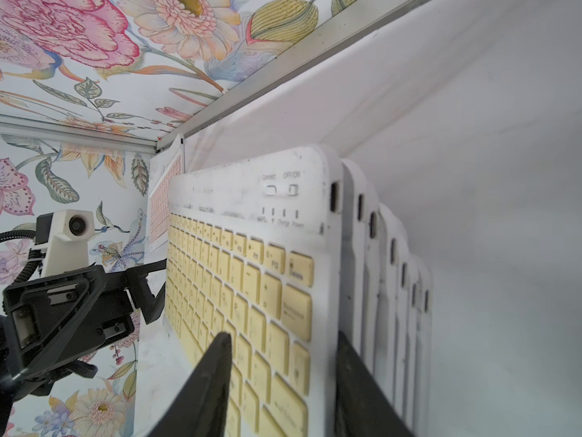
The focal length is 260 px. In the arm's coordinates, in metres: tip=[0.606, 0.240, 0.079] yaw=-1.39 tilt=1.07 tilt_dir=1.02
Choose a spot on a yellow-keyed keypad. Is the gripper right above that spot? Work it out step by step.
Yellow-keyed keypad: at (256, 282)
Going straight down, the gripper lands at: (280, 349)
Offset right in the image ≈ -0.019 m
Offset up in the image ≈ 0.020 m
Image right, in the arm's axes = (cos(yaw), sin(yaw)) = (cos(-1.39), sin(-1.39)) = (0.180, -0.984)
Image up, in the arm's axes = (-sin(yaw), cos(yaw)) = (0.984, 0.180)
Move = offset right * image right + offset up * image up = -0.019 * (0.180, -0.984) + 0.020 * (0.984, 0.180) = (0.016, 0.022) m
Target = tip + move = (0.606, 0.240) + (0.016, 0.022) = (0.622, 0.262) m
Distance to move = sqrt(0.016^2 + 0.022^2) = 0.027 m
Lined up (within 0.02 m)? 0.027 >= 0.02, so no
